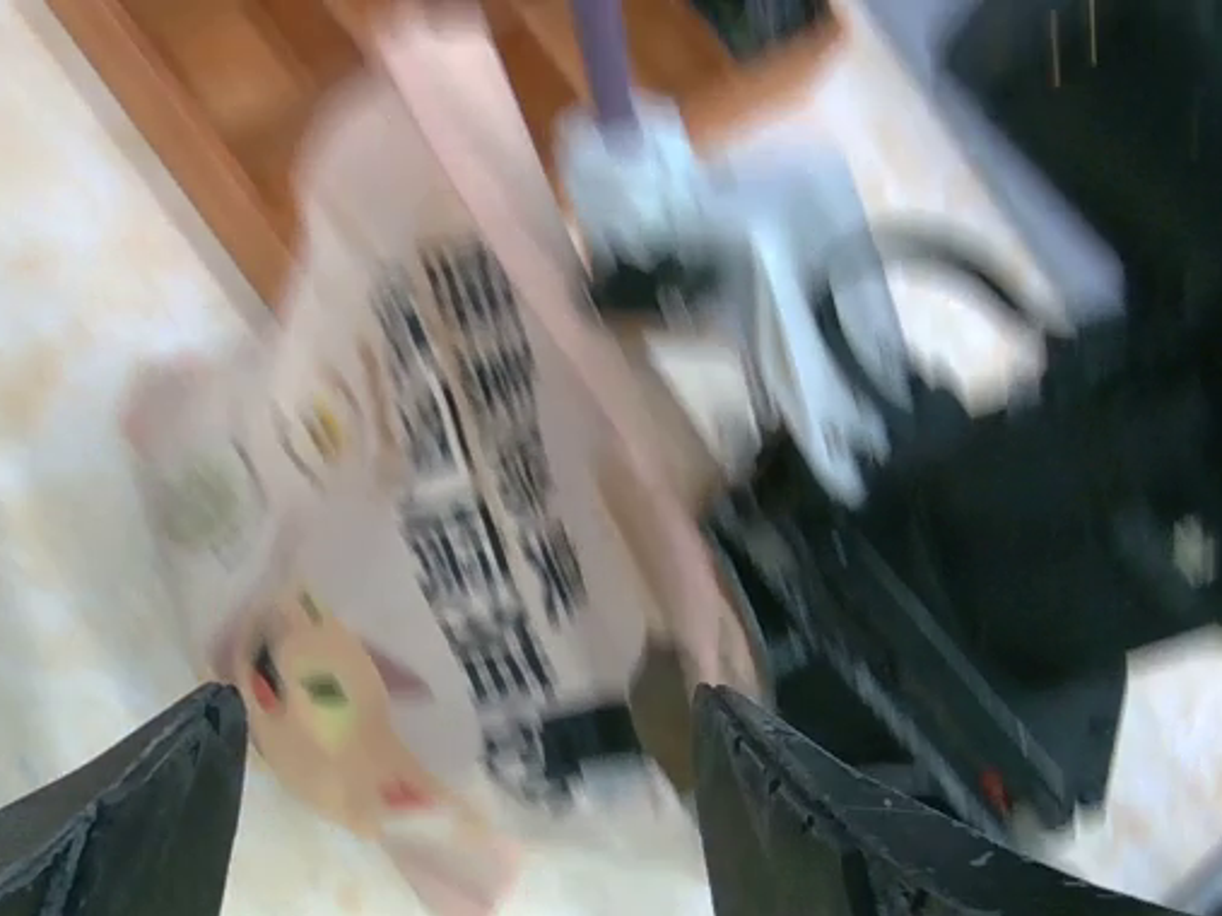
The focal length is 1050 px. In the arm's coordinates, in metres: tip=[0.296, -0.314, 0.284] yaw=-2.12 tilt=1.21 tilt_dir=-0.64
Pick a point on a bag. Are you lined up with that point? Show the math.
Bag: at (408, 661)
Spot straight below the gripper: (293, 854)
Gap right in the image ≈ 0.017 m
Gap up in the image ≈ 0.043 m
Image right, in the arm's axes = (cos(yaw), sin(yaw)) = (cos(-2.12), sin(-2.12)) = (-0.522, -0.853)
Image up, in the arm's axes = (-sin(yaw), cos(yaw)) = (0.853, -0.522)
Move = gap right · image right + gap up · image up = 0.017 · (-0.522, -0.853) + 0.043 · (0.853, -0.522) = (0.028, -0.037) m
Target = tip + move = (0.296, -0.314) + (0.028, -0.037) = (0.324, -0.351) m
Length of the move = √(0.028² + (-0.037)²) = 0.046 m
Lined up (within 0.02 m)? 0.046 ≥ 0.02, so no
